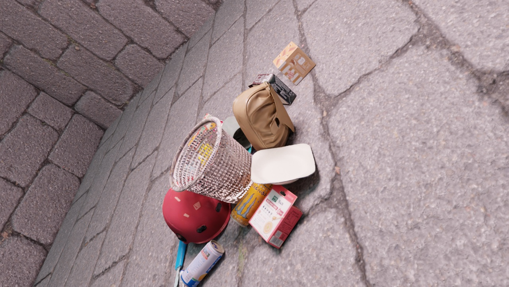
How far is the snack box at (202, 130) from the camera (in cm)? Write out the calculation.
Edges: (210, 114), (189, 146)
True size ≈ 15.3 cm
Size in pixels = √((210 − 189)² + (146 − 114)²) = 38 px
Focal length ≈ 360 px
Distance from the camera = focal length × true size ÷ size in pixels = 360 × 15.3 ÷ 38 = 144.9 cm
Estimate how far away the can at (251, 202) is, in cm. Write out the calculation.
Edges: (267, 184), (241, 225)
True size ≈ 13.2 cm
Size in pixels = √((267 − 241)² + (225 − 184)²) = 49 px
Distance from the camera = focal length × true size ÷ size in pixels = 360 × 13.2 ÷ 49 = 97.0 cm
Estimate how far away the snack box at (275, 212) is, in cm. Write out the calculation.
Edges: (293, 193), (262, 238)
True size ≈ 13.2 cm
Size in pixels = √((293 − 262)² + (238 − 193)²) = 55 px
Distance from the camera = focal length × true size ÷ size in pixels = 360 × 13.2 ÷ 55 = 86.4 cm
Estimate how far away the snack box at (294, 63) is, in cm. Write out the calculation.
Edges: (281, 51), (306, 75)
True size ≈ 11.6 cm
Size in pixels = √((306 − 281)² + (75 − 51)²) = 35 px
Distance from the camera = focal length × true size ÷ size in pixels = 360 × 11.6 ÷ 35 = 119.3 cm
